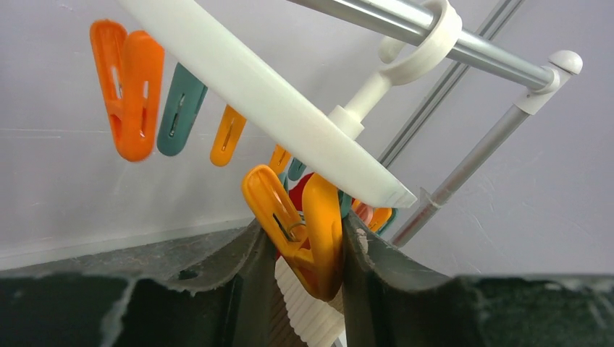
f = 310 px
**Which way should the end effector shift to line up with the grey rack pole at (397, 18), left or right?**
right

**Current distance from fingertips to the orange clip at (312, 252)? Use inches.**
1.6

**How far ahead of the fingertips is the grey rack pole at (397, 18), measured along the gripper's pointing direction? Use inches.**
3.2

